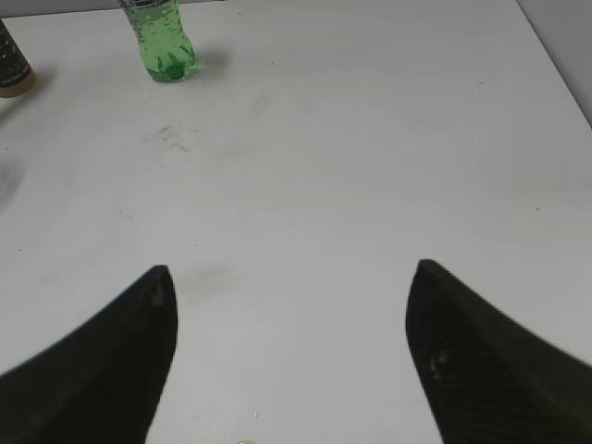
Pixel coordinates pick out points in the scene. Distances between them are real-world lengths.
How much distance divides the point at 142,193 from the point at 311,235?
0.17 m

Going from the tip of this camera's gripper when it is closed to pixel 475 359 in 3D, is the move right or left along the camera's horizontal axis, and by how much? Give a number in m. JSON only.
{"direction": "right", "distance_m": 0.035}

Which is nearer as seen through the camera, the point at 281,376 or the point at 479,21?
the point at 281,376

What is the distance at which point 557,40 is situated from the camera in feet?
1.70

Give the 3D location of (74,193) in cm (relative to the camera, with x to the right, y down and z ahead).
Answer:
(-21.8, -1.1, 44.5)

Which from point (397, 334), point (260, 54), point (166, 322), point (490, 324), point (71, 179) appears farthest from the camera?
point (260, 54)

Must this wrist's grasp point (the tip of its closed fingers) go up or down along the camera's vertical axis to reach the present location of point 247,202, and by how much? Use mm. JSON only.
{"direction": "up", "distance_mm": 28}

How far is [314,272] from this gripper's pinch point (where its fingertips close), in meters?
0.26

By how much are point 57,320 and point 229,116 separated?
0.847 feet

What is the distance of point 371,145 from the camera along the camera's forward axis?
46.0 centimetres

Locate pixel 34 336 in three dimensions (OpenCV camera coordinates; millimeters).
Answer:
(-208, 104, 362)

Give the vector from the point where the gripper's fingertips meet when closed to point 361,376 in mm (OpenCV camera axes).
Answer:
(47, 99, 208)

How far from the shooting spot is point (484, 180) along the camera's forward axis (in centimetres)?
42.6

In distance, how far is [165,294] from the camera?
0.11 metres

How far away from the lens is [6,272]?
397mm

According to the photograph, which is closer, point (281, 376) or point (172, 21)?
point (281, 376)

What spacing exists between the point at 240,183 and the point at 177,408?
204 mm

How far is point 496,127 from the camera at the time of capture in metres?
0.46

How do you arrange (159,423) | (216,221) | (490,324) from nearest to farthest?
(490,324) → (159,423) → (216,221)

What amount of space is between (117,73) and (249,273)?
32.5cm

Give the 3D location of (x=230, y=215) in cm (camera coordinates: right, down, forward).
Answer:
(-6.2, 0.9, 41.9)

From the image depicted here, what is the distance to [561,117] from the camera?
0.47m

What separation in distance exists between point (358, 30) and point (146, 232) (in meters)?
0.36

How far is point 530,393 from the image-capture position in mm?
68

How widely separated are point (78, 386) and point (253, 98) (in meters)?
0.47

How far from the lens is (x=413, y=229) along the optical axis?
15.72 inches

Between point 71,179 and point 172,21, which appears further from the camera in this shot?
point 172,21
